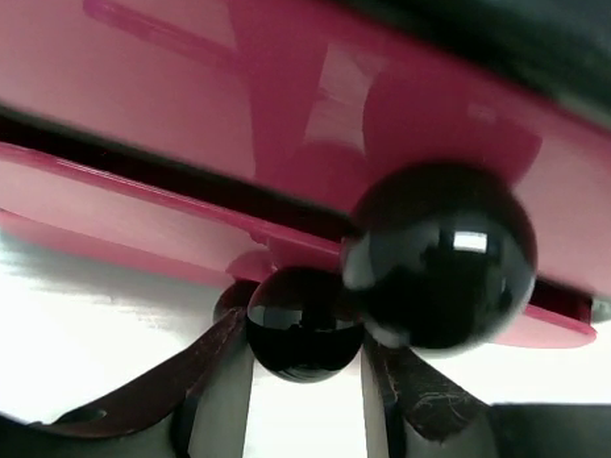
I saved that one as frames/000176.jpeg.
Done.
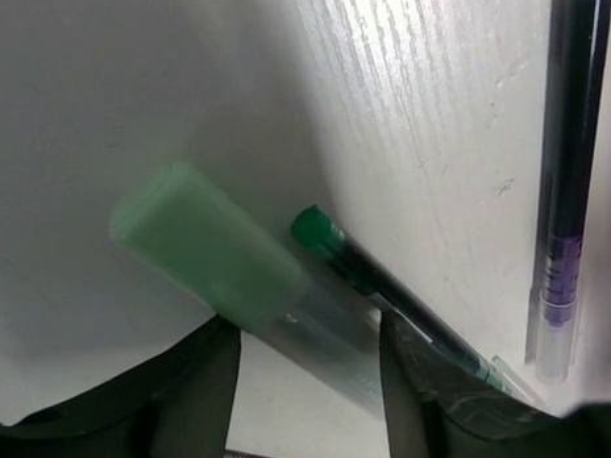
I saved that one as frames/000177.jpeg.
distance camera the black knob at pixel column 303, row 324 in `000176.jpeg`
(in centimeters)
The black knob at pixel column 303, row 324 in `000176.jpeg` sits about 12.3 cm away.
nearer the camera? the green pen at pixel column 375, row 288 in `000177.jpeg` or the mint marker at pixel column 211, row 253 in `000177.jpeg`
That would be the mint marker.
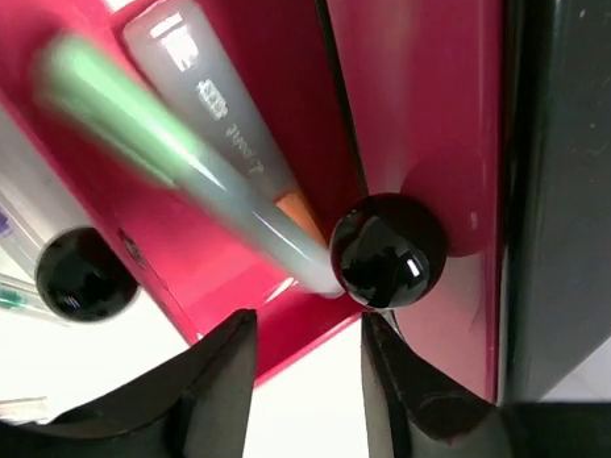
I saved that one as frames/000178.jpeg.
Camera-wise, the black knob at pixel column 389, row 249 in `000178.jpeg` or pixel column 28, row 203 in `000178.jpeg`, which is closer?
The black knob at pixel column 389, row 249 in `000178.jpeg`, I think.
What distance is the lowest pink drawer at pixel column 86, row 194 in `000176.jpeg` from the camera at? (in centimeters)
It's 10.9 cm away.
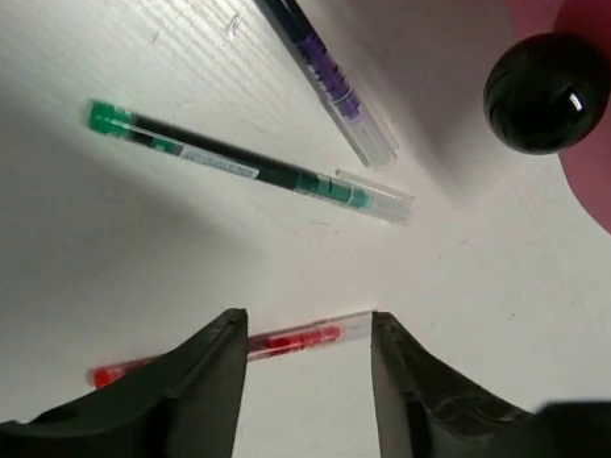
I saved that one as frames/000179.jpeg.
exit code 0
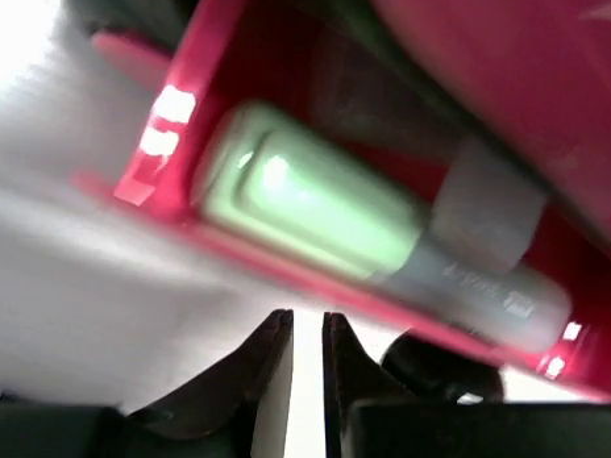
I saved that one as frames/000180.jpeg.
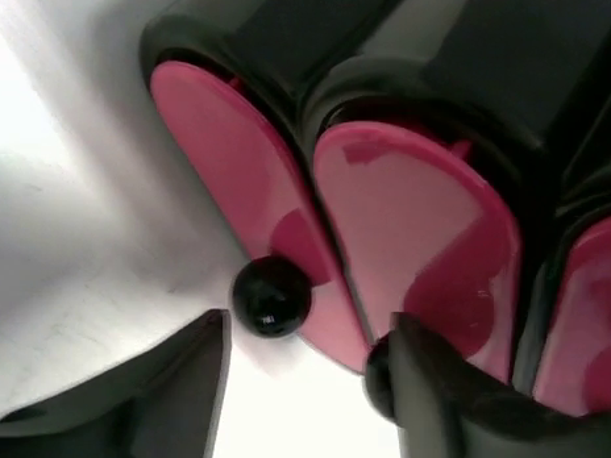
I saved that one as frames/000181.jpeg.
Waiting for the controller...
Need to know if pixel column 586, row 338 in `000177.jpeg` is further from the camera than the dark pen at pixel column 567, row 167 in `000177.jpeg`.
Yes.
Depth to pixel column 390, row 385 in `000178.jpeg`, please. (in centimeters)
It's roughly 8.8 cm from the lens.
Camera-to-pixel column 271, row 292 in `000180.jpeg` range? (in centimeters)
20.1 cm, roughly.
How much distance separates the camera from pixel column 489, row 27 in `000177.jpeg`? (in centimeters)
Roughly 11.5 cm from the viewpoint.
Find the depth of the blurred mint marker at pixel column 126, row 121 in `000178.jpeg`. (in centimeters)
The camera is 14.5 cm from the blurred mint marker at pixel column 126, row 121 in `000178.jpeg`.
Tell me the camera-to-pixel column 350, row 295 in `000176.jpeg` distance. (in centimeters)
It's 8.8 cm away.
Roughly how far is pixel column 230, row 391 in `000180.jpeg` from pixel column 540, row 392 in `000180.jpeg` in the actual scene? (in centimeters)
Just about 27.8 cm.
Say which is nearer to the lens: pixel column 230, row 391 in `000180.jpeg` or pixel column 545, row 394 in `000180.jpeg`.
Closer: pixel column 230, row 391 in `000180.jpeg`
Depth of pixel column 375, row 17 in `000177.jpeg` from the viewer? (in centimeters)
11.0 cm or so.
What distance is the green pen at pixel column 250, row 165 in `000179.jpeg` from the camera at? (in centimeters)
The depth is 19.3 cm.
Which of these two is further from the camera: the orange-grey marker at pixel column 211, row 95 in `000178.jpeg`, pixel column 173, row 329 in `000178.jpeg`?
I'd go with pixel column 173, row 329 in `000178.jpeg`.
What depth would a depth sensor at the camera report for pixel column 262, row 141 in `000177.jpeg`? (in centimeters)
12.1 cm from the camera.
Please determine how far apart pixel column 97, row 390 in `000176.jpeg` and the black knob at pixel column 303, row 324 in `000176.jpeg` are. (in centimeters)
Roughly 11.4 cm in a straight line.
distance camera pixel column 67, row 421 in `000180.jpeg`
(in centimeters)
Somewhere near 3.3 cm.
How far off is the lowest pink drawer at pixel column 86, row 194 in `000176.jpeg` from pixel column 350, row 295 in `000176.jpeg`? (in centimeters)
About 6.0 cm apart.
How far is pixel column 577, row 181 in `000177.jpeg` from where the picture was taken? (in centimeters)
Pixel column 577, row 181 in `000177.jpeg` sits about 13.4 cm away.
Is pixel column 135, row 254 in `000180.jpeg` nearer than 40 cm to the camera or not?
Yes.
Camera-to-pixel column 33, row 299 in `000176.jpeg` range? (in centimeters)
Roughly 19.7 cm.
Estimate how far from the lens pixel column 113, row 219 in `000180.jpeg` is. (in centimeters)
It's 16.7 cm away.
